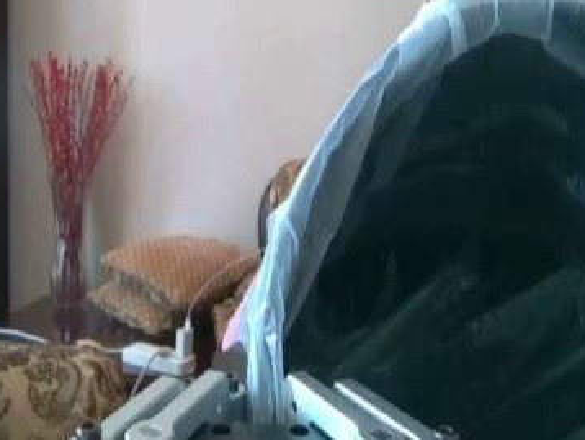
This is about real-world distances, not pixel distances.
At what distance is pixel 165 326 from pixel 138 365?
230mm

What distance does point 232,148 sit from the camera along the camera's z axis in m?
2.192

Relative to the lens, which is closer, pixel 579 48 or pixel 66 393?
pixel 579 48

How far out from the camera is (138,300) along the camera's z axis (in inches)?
68.05

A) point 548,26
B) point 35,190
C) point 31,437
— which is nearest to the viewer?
point 548,26

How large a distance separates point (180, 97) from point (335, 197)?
2.070 meters

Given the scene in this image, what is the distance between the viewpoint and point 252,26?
7.165 ft

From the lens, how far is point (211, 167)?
7.187 feet

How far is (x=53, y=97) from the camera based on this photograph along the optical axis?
1961 millimetres

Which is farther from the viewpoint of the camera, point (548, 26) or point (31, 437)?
point (31, 437)

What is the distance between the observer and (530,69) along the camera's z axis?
25.2 cm

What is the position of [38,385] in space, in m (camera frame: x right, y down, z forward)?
(-0.416, 0.203, 0.832)

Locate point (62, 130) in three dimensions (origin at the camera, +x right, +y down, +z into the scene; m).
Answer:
(-0.904, -0.265, 1.983)

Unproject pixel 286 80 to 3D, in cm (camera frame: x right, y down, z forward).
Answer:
(-3.0, -43.2, 219.5)

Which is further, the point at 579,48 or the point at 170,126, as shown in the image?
the point at 170,126

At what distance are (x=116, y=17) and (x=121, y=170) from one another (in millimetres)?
493

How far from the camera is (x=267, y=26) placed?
2.186m

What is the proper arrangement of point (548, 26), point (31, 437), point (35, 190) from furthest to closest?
point (35, 190) → point (31, 437) → point (548, 26)

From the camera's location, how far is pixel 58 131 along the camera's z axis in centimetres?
197.0

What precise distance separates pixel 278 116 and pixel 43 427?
1543 mm

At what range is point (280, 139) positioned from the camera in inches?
86.58

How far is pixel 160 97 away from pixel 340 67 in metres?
0.750

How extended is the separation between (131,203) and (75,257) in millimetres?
299
